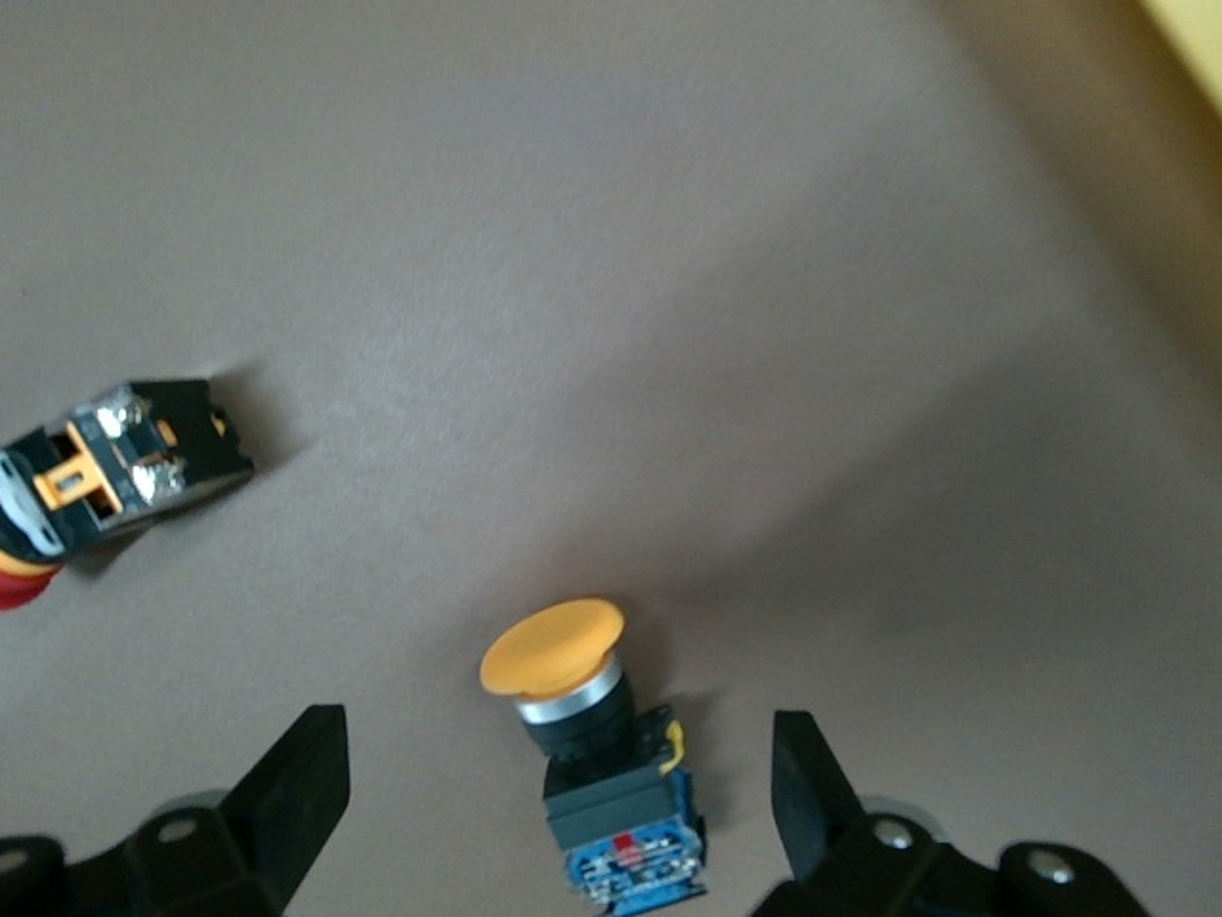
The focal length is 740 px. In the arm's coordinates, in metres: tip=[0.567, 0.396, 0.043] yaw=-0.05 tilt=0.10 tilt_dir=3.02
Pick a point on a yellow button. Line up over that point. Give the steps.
Yellow button: at (575, 717)
Where the gripper would land: (577, 698)
Offset right in the picture ≈ -0.001 m
Offset up in the picture ≈ -0.005 m
Picture right, in the arm's axes = (cos(yaw), sin(yaw)) = (cos(-0.05), sin(-0.05)) = (0.999, -0.050)
Picture up, in the arm's axes = (-sin(yaw), cos(yaw)) = (0.050, 0.999)
Move = offset right × picture right + offset up × picture up = -0.001 × (0.999, -0.050) + (-0.005) × (0.050, 0.999) = (-0.001, -0.005) m
New position = tip + move = (0.567, 0.396) + (-0.001, -0.005) = (0.566, 0.391) m
Length of the move = √((-0.001)² + (-0.005)²) = 0.005 m
Lined up already (within 0.02 m)? 0.005 < 0.02, so yes
